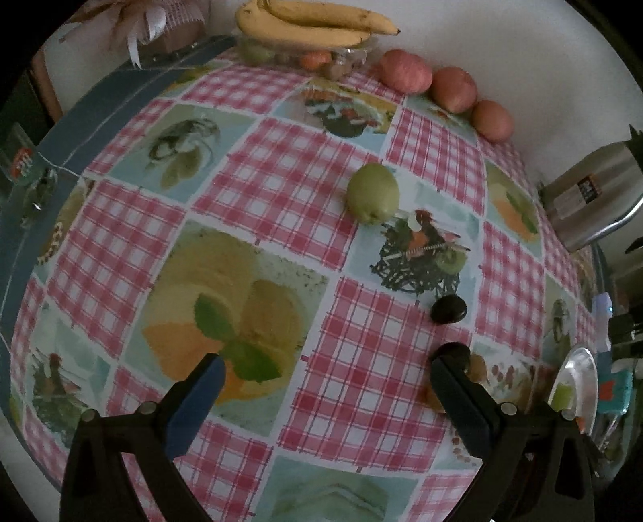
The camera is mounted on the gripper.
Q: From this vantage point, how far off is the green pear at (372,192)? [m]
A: 0.157
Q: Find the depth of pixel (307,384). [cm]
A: 14.7
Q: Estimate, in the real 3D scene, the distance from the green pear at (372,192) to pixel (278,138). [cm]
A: 10.9
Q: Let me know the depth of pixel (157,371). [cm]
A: 12.8
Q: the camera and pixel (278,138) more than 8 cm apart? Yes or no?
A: Yes.
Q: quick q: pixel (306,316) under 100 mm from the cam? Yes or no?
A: No.
